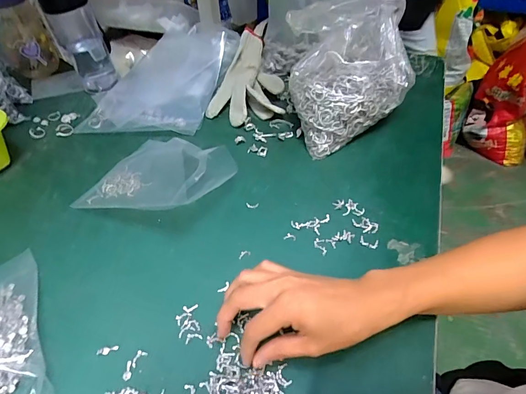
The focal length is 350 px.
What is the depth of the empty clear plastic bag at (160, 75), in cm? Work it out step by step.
Opposite edges: (75, 132), (239, 36)
Actual span ≈ 32.3 cm
Span in pixels = √((239 − 75)² + (132 − 36)²) = 190 px
Depth = focal length × actual span ÷ span in pixels = 350 × 32.3 ÷ 190 = 59.5 cm
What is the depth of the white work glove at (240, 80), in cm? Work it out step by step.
Opposite edges: (245, 28), (245, 121)
Actual span ≈ 15.6 cm
Span in pixels = 121 − 28 = 93 px
Depth = focal length × actual span ÷ span in pixels = 350 × 15.6 ÷ 93 = 58.7 cm
